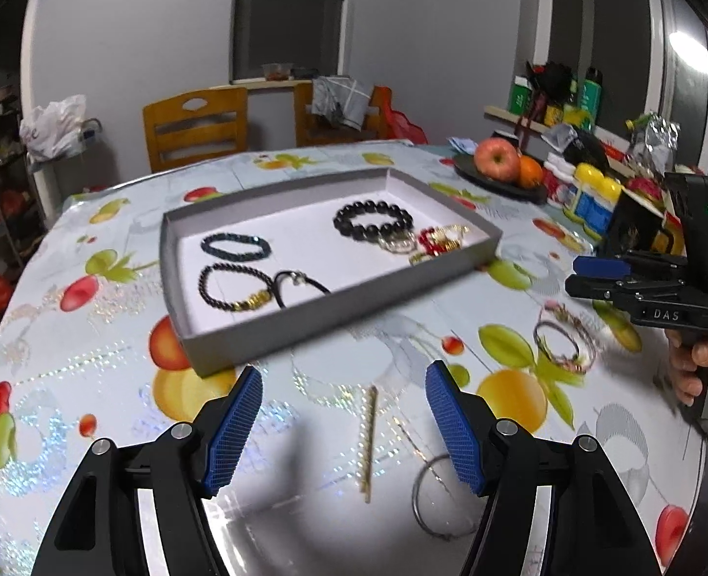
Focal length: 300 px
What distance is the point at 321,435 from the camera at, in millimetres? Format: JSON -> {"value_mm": 147}
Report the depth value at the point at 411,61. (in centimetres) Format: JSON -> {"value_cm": 119.6}
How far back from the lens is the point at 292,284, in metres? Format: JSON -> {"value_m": 0.238}
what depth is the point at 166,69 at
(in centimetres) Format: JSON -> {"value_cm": 76.6}
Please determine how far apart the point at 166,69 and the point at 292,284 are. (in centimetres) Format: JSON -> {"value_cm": 121.2}
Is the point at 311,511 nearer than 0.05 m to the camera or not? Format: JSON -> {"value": false}
